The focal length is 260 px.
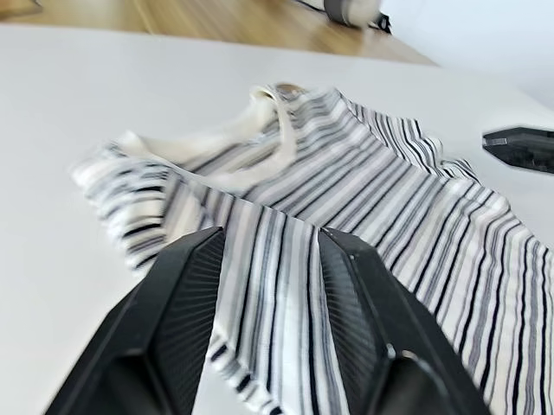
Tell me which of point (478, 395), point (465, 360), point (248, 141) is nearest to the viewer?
point (478, 395)

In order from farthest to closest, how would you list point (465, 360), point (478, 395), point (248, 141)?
point (248, 141) > point (465, 360) > point (478, 395)

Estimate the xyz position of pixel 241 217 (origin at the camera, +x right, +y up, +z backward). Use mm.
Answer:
(-27, 3, -176)

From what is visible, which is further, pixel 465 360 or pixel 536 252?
pixel 536 252

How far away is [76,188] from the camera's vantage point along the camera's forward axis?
0.16 metres

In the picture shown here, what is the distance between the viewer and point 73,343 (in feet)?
0.39

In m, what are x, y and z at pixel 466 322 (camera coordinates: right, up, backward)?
(0.129, -0.070, -0.184)

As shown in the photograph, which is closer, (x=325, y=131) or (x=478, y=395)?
(x=478, y=395)

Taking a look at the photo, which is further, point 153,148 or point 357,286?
point 153,148

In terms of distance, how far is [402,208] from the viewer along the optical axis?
243mm

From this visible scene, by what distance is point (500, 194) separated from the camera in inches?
12.04

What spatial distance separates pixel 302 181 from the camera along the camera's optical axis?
0.735 feet

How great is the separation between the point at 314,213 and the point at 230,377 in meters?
0.12

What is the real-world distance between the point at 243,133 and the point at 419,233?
177 mm

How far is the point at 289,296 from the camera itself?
0.15 m

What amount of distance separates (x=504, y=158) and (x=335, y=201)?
0.18m

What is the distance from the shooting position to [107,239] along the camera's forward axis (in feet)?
0.48

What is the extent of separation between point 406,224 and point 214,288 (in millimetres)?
198

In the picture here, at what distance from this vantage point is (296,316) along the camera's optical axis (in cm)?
14.6

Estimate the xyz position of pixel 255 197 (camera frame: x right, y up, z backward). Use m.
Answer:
(-0.019, 0.019, -0.195)

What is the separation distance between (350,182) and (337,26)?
550 millimetres

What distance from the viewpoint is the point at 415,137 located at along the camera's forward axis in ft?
1.05

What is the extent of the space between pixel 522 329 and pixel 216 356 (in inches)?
8.53
